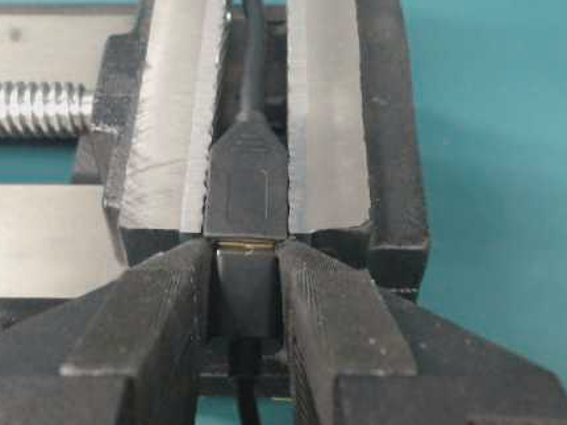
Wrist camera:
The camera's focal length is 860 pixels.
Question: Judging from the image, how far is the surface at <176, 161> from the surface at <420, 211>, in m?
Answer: approx 0.05 metres

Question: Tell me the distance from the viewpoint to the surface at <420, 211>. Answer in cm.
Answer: I'd estimate 18 centimetres.

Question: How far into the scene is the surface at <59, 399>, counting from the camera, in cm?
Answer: I'd say 8 centimetres.

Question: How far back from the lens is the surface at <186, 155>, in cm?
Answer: Maybe 18 centimetres.

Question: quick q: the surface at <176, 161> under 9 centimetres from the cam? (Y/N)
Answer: N

